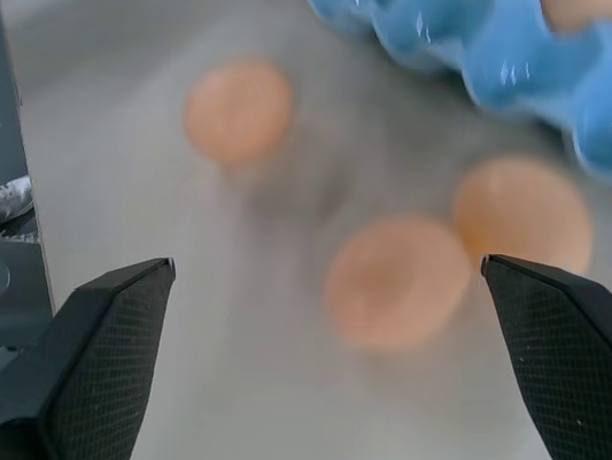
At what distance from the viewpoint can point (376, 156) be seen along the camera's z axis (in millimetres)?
201

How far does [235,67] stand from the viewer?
0.191 metres

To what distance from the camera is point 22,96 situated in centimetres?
25.0

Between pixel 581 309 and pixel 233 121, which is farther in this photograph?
pixel 233 121

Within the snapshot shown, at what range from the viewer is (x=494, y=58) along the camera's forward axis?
19.2 cm

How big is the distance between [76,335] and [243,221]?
131mm

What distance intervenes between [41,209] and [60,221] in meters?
0.013

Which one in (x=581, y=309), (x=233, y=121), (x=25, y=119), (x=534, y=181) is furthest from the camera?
(x=25, y=119)

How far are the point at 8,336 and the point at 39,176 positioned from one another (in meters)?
0.185

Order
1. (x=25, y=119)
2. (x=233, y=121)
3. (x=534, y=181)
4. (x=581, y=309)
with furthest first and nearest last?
(x=25, y=119), (x=233, y=121), (x=534, y=181), (x=581, y=309)

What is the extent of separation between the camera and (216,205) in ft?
0.654

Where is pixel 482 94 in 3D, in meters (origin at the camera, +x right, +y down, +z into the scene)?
(0.070, -0.054, 0.179)

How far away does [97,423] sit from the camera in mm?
65

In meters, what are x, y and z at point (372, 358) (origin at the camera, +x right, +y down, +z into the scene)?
(0.022, 0.043, 0.151)

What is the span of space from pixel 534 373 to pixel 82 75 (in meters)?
0.263

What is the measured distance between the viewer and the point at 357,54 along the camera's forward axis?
0.232 m

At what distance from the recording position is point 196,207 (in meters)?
0.200

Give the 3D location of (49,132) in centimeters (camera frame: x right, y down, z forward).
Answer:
(-13.2, -5.0, 23.4)

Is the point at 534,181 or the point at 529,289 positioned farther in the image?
the point at 534,181

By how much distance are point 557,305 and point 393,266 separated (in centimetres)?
7.6

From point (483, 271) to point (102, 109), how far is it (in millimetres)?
210

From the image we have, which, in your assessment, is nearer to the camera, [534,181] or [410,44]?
[534,181]

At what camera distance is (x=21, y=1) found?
294mm
